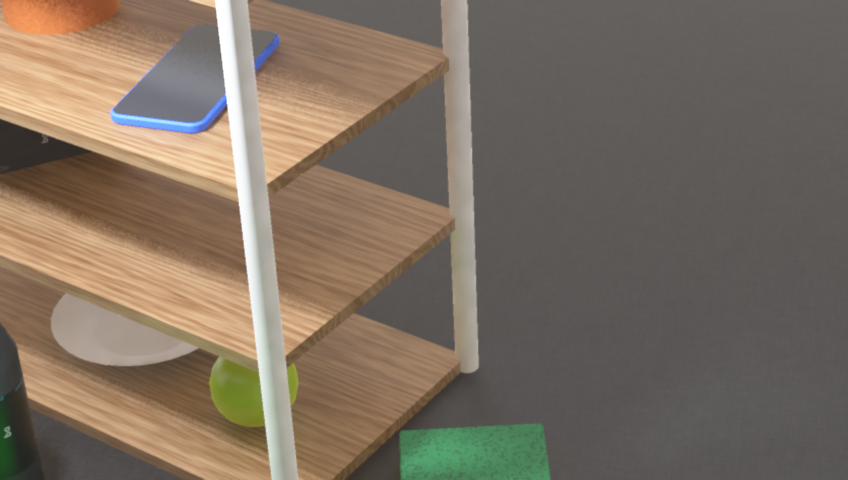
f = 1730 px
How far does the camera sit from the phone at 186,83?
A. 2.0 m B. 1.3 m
B
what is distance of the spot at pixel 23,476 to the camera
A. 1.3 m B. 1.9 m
A
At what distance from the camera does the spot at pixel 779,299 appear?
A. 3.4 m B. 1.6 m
B
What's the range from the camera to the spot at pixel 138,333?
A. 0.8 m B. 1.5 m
B
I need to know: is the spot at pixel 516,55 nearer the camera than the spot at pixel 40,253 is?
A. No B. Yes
A
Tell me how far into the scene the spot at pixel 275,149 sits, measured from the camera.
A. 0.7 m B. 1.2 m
B
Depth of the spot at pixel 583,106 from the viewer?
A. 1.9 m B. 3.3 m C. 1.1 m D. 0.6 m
A
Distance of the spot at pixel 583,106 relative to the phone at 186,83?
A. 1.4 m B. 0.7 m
B
